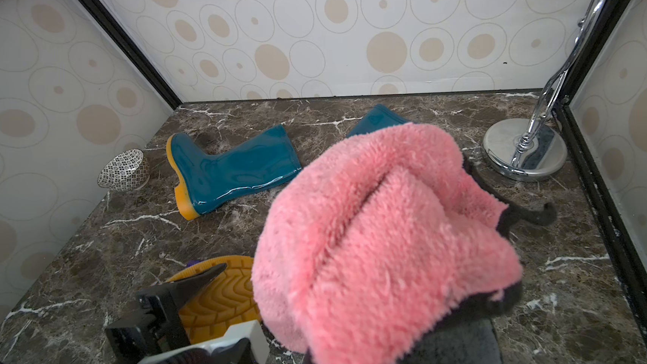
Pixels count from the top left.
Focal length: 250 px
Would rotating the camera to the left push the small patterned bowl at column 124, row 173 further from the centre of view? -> No
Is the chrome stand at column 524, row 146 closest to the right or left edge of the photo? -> Right
